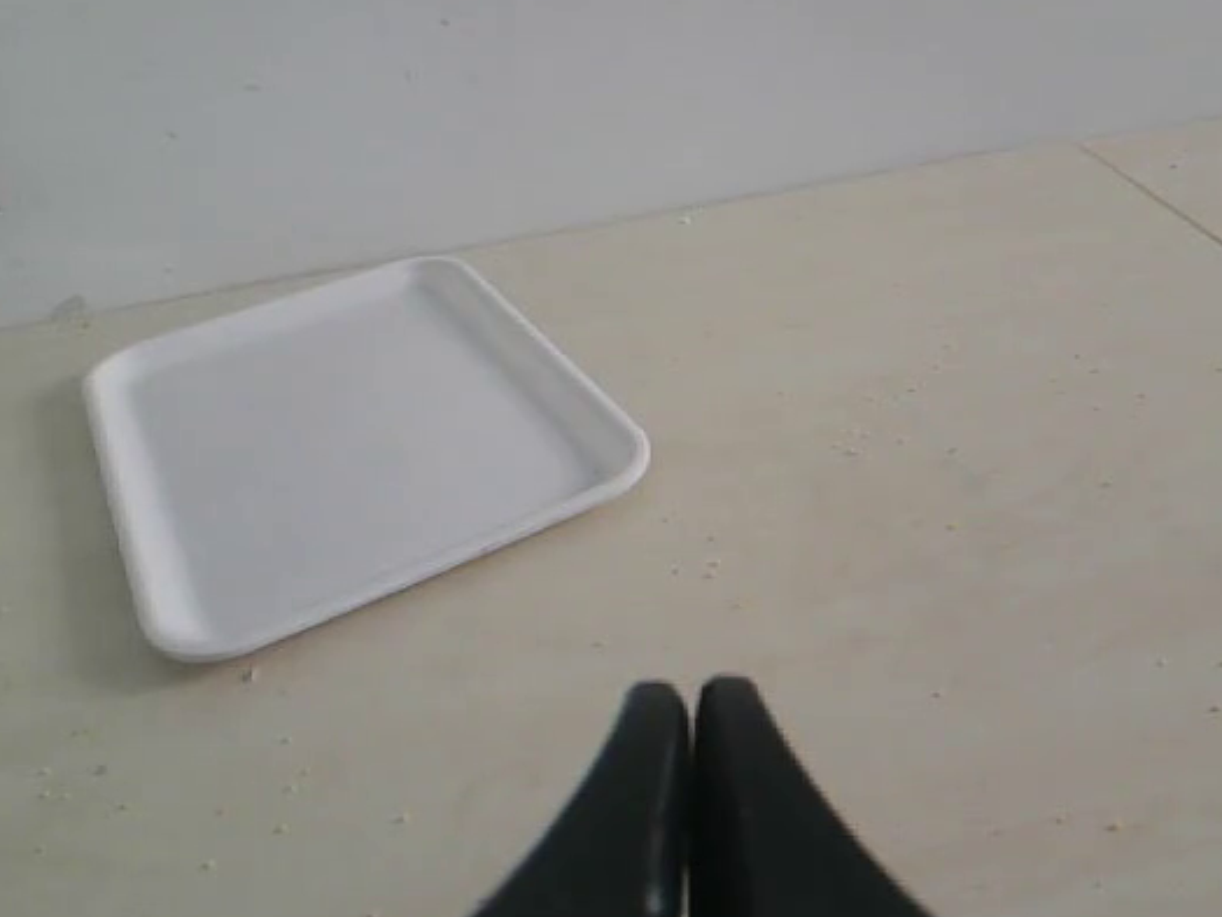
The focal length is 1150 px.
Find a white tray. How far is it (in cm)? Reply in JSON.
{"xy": [311, 451], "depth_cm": 50.3}
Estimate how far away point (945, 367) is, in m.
0.512
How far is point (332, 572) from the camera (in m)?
0.433
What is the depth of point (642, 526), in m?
0.440
